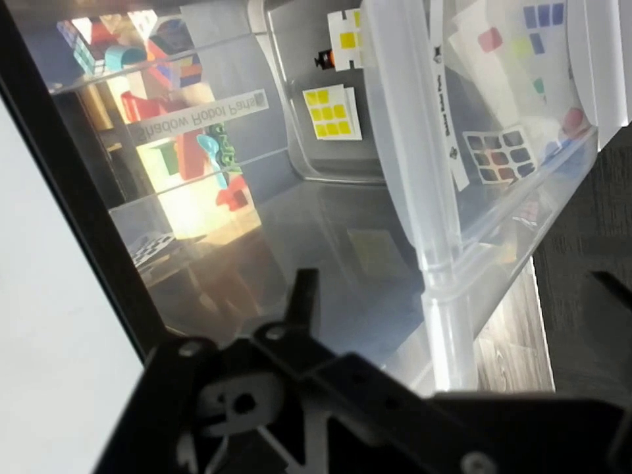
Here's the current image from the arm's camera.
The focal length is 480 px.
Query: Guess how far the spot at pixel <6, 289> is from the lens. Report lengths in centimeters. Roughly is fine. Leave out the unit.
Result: 24
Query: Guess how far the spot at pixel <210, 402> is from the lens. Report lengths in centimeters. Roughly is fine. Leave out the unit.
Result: 11
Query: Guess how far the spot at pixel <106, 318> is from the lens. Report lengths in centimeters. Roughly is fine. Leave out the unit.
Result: 26
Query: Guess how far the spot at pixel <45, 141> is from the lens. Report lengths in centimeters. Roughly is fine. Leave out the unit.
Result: 24
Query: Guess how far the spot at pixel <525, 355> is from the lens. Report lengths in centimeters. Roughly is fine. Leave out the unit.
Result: 173
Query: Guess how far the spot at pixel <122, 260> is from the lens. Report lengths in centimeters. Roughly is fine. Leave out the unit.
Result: 26
